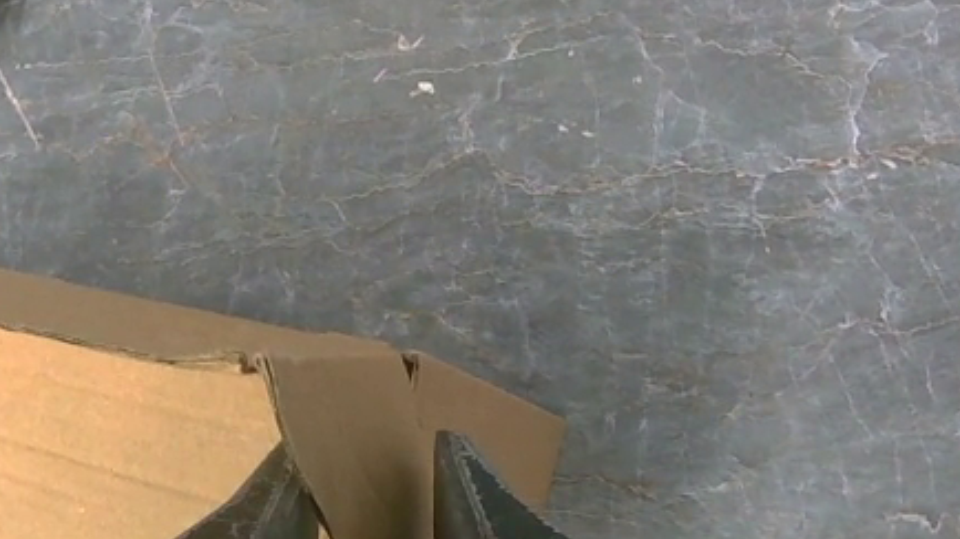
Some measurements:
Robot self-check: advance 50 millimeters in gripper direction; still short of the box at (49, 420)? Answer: Nope
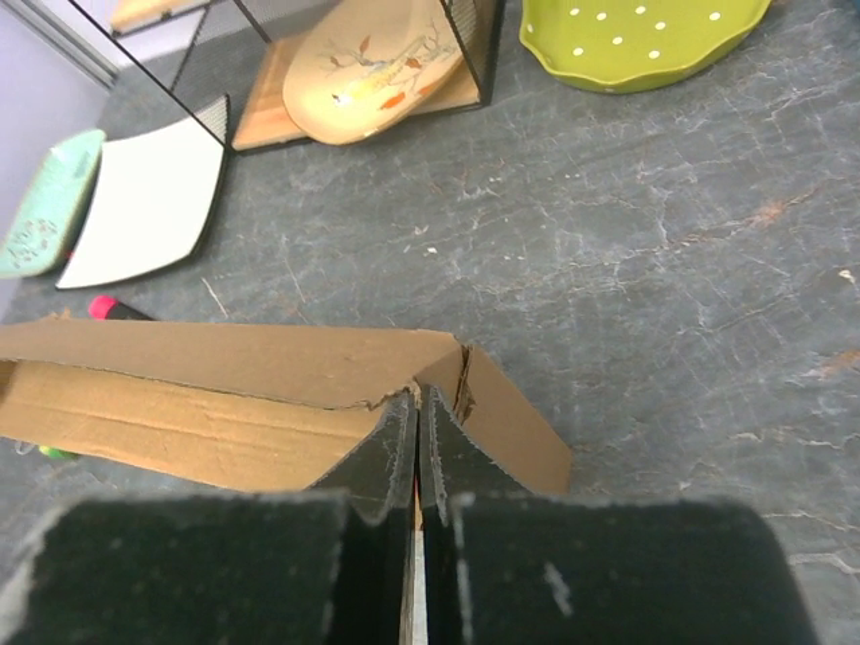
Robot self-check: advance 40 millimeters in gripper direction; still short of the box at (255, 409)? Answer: Nope
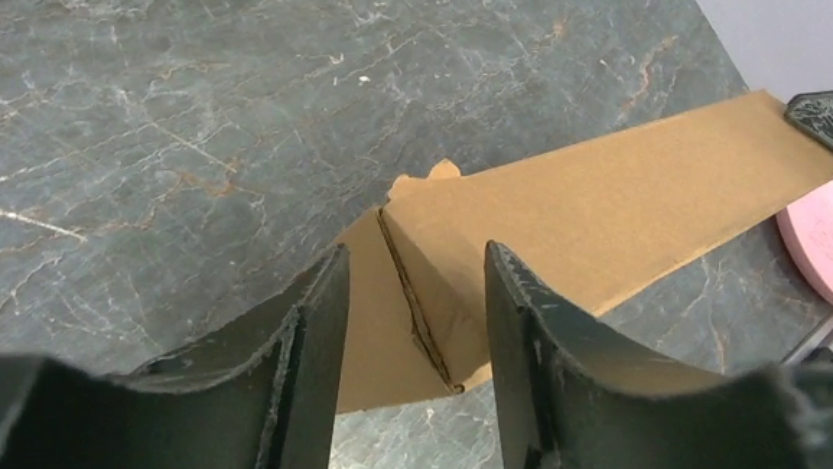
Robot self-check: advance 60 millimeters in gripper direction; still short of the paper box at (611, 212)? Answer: Nope
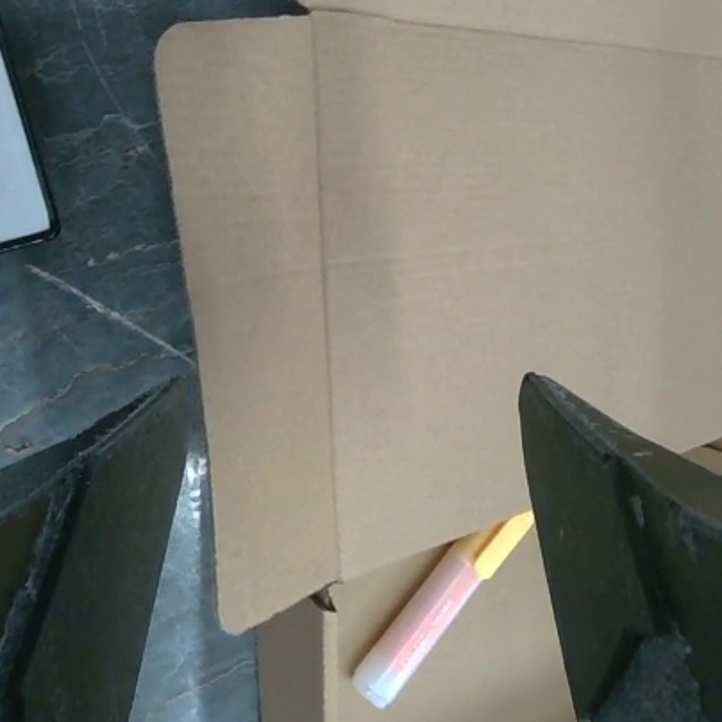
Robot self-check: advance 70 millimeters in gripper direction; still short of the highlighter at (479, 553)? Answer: Nope
